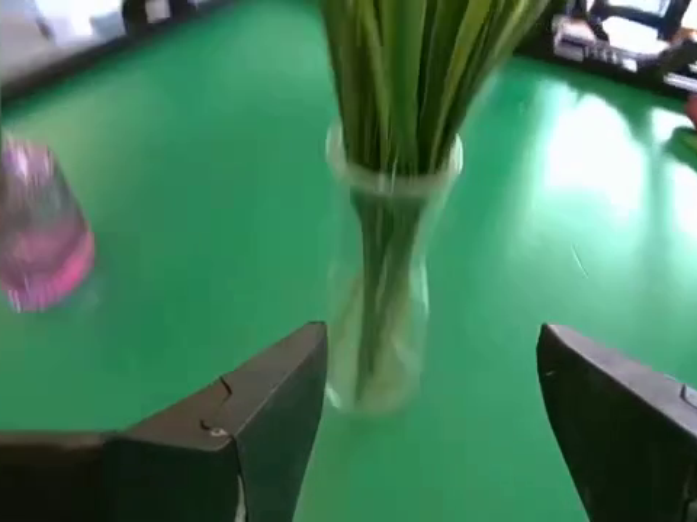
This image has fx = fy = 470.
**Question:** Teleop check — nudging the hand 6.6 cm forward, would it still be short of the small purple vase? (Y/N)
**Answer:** Y

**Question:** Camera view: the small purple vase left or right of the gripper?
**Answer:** left

